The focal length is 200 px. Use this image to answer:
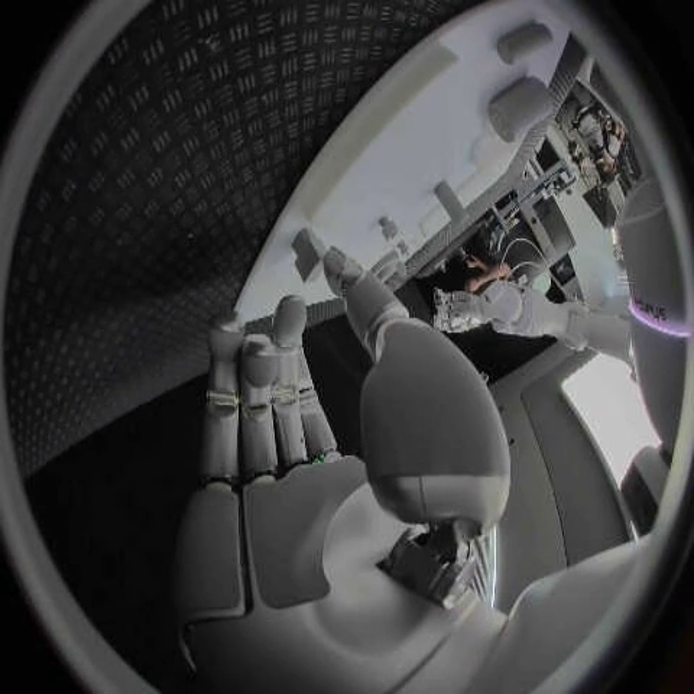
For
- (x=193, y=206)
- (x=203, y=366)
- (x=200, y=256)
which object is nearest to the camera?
(x=193, y=206)

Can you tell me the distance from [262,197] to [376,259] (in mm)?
223

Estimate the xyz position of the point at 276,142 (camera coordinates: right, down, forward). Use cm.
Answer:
(-3.0, -7.6, 6.8)

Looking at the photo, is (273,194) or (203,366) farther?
(203,366)

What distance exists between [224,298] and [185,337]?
4.5cm

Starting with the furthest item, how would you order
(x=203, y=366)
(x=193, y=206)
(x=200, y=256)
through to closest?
(x=203, y=366) → (x=200, y=256) → (x=193, y=206)

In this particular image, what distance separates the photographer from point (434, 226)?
0.301 m

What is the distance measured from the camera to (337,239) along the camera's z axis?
16.2 centimetres

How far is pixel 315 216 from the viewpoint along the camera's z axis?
0.326ft

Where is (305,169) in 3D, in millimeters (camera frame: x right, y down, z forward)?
(-20, -80, 92)

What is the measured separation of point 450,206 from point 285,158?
153mm

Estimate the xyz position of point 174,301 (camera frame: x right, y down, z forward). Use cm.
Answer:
(-10.7, -2.3, 9.6)

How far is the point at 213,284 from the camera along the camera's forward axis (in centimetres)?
11.3

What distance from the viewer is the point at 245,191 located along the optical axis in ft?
0.260

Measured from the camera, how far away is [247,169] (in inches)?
2.78

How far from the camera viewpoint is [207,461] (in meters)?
0.069

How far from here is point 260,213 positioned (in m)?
0.097

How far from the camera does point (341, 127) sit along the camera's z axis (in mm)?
76

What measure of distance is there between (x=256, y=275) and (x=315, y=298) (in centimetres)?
13.5

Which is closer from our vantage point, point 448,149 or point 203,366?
point 448,149

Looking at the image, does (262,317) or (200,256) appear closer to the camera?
(200,256)

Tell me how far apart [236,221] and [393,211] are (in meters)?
0.127
